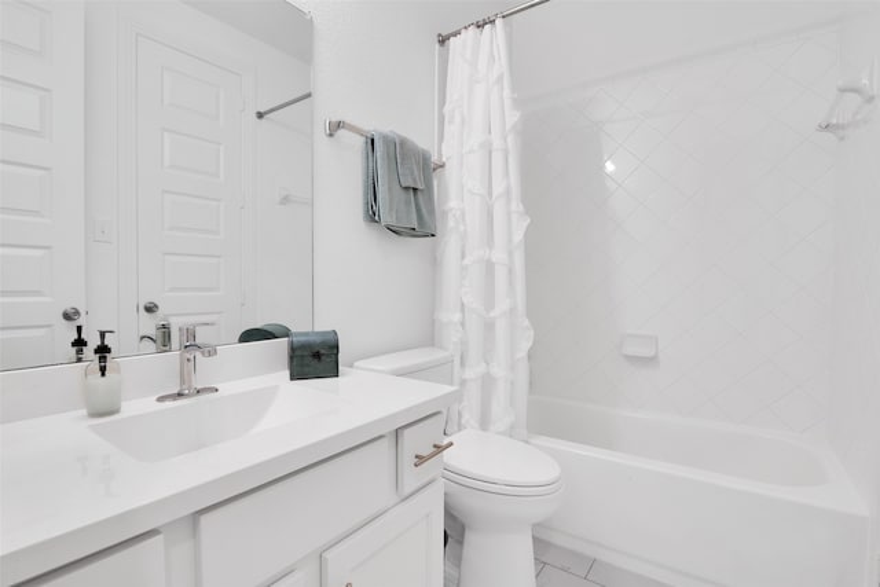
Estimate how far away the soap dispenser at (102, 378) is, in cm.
81.8
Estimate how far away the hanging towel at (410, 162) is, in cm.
155.1
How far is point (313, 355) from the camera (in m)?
1.151
